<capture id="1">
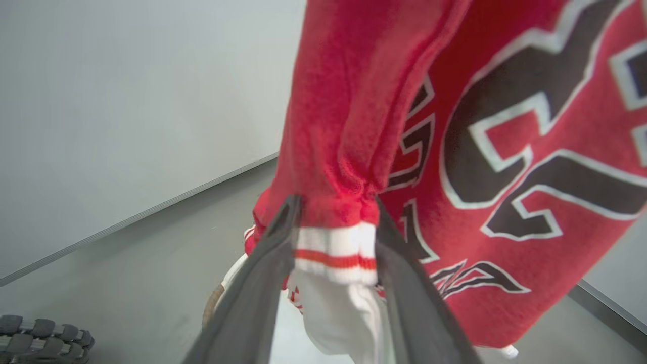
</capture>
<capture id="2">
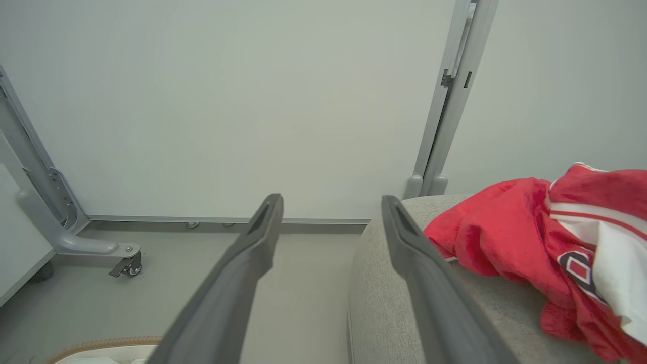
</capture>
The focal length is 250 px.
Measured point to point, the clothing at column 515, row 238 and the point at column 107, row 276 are 87.6 cm apart.
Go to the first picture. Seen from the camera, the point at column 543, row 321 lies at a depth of 51.9 cm.
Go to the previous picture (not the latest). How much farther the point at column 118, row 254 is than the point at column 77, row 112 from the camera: 18.5 cm.
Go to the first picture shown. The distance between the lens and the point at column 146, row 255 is 53.9 cm.
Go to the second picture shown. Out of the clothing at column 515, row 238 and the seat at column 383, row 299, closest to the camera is the clothing.
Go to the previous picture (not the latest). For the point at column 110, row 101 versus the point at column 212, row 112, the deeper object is the point at column 212, row 112.
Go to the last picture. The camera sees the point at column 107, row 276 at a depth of 63.8 cm.
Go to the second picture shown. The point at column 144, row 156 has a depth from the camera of 62.4 cm.
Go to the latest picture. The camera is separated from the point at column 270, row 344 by 52.0 cm.
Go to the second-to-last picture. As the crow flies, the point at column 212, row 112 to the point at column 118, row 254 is 37.8 cm.
